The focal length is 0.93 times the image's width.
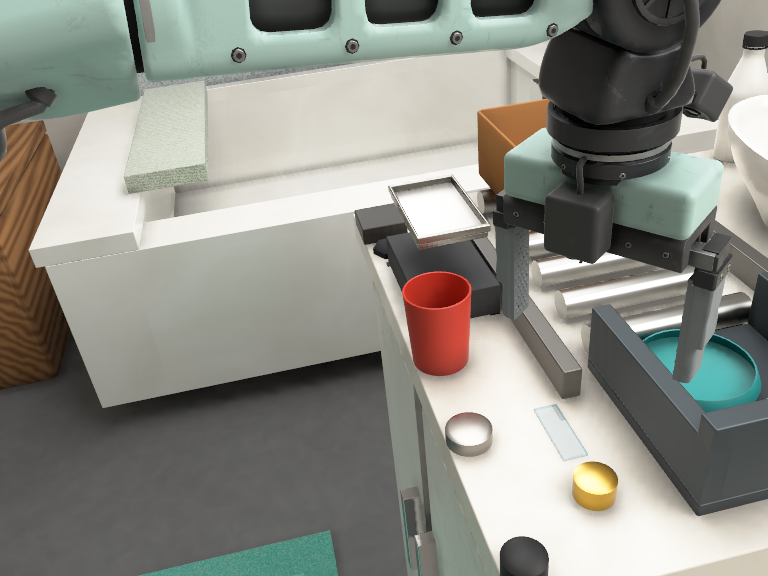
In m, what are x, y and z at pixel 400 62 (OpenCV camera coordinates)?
(0.063, -0.858, 2.722)

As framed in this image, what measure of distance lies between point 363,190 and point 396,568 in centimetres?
93.1

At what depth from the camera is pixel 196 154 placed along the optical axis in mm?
1940

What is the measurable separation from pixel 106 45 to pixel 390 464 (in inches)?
64.66

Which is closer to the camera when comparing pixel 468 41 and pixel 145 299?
pixel 468 41

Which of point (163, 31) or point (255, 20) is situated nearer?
point (163, 31)

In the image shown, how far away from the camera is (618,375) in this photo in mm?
671

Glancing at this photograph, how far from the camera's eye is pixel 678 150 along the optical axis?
1.897 meters

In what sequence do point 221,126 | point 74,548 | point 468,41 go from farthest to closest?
point 221,126 → point 74,548 → point 468,41

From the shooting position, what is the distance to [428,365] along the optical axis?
29.30 inches

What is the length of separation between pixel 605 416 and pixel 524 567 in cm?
21.1

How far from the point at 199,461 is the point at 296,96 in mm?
1450

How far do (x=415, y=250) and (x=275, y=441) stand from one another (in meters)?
1.160

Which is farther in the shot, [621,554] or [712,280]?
[621,554]

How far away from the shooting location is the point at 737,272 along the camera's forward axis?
847mm

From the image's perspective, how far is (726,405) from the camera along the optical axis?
642 mm

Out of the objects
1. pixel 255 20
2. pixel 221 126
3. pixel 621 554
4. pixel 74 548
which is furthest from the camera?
pixel 221 126

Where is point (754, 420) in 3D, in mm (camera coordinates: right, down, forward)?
(275, 98, 530)

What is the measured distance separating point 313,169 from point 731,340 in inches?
90.16

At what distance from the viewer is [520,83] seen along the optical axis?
2.755 meters

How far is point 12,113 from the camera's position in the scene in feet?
0.894

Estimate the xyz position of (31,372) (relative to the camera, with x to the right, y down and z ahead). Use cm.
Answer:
(-108.3, 26.0, 219.8)

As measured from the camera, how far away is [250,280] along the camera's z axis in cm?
182.8
